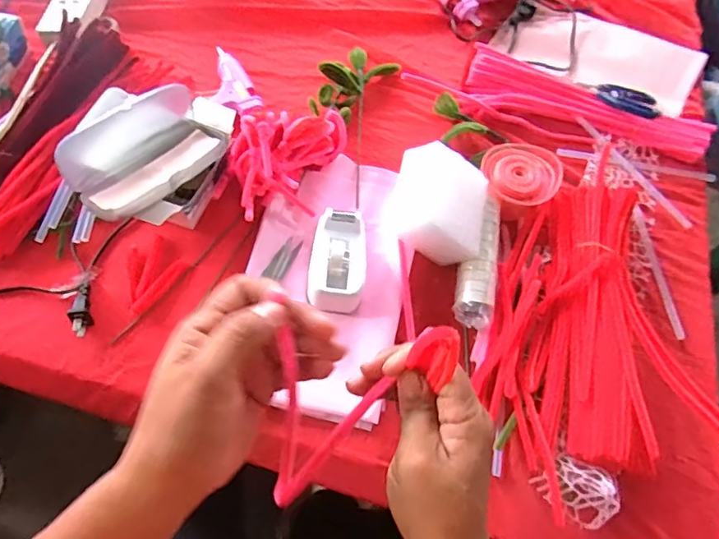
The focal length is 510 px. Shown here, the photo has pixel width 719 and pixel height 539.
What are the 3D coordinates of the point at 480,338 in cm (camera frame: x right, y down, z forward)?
(12.0, 7.0, 51.9)

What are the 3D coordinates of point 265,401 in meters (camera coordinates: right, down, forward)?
(-0.058, 0.080, 0.305)

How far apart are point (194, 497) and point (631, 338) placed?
0.42 meters

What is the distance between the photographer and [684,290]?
0.57 metres

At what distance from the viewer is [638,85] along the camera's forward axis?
0.70 m

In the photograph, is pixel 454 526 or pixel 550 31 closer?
pixel 454 526

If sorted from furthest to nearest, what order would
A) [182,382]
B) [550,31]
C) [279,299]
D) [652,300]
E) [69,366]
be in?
[550,31]
[652,300]
[69,366]
[279,299]
[182,382]

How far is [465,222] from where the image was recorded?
52.8 cm

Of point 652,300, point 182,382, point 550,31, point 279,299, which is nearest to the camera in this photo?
point 182,382

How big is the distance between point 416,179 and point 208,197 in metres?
0.22

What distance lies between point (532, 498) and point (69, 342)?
0.45m

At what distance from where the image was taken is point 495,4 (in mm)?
730

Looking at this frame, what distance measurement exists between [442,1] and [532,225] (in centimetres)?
35.7

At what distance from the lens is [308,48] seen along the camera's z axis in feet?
2.20

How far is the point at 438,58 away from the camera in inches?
26.85

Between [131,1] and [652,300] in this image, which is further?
[131,1]

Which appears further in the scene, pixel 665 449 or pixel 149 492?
pixel 665 449

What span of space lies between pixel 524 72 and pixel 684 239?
0.27 metres

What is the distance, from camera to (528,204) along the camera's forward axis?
57.8 cm

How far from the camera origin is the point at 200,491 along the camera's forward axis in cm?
26.9

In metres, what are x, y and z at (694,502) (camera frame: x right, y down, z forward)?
(0.304, 0.212, 0.486)

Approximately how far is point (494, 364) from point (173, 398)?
0.34 m

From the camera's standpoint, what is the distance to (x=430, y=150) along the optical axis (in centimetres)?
52.5
